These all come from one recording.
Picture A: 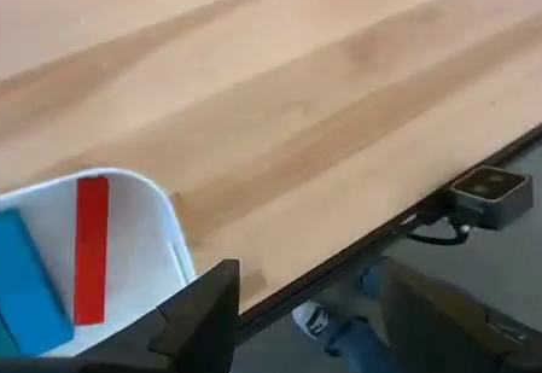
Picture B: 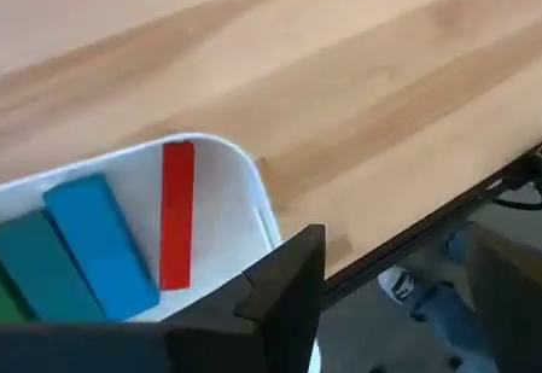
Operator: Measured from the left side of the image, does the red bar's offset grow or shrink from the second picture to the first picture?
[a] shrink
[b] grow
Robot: [a] shrink
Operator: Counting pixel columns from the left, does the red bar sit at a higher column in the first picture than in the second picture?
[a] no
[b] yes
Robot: [a] no
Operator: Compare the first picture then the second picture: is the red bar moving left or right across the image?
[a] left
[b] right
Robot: [b] right
